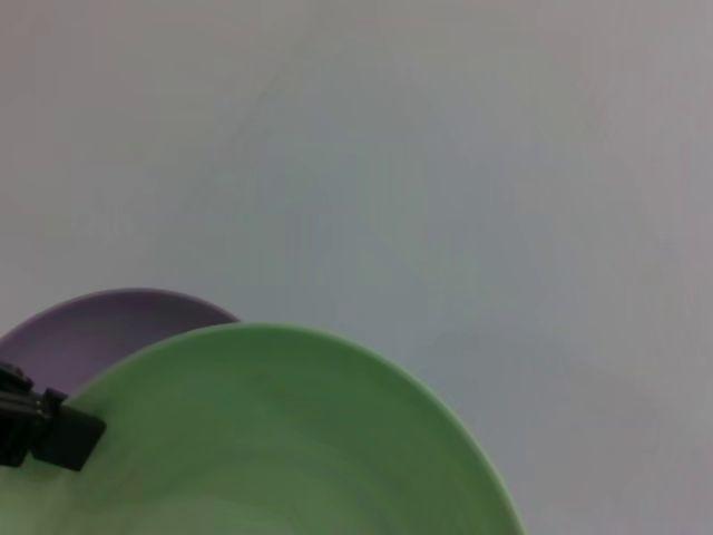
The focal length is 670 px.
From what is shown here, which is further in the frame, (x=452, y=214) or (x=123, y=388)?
(x=452, y=214)

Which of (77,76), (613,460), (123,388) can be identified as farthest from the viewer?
(77,76)

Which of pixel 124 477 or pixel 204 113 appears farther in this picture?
pixel 204 113

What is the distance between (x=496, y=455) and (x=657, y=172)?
0.28 meters

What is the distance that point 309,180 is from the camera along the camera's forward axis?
624mm

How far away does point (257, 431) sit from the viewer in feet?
1.14

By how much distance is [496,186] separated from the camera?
601 millimetres

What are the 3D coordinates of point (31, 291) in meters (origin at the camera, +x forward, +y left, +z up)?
(0.599, 0.292, -0.020)

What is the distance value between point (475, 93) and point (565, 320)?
22.8 cm

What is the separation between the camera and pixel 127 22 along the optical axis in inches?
26.77

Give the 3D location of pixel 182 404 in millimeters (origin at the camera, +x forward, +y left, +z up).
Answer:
(343, 92, -68)

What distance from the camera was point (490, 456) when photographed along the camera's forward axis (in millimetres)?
532

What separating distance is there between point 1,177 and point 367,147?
13.47 inches

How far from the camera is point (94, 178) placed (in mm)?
635

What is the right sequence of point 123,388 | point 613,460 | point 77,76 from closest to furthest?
point 123,388
point 613,460
point 77,76

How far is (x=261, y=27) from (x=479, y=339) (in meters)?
0.38

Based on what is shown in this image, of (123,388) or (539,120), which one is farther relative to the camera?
(539,120)

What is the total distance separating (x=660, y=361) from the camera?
0.54 metres

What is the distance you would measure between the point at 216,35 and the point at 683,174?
455mm

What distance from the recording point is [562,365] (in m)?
0.55

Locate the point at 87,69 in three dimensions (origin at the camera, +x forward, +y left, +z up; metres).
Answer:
(0.668, 0.271, 0.196)

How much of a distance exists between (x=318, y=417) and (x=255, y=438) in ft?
0.12

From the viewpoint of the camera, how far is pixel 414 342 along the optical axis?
567mm
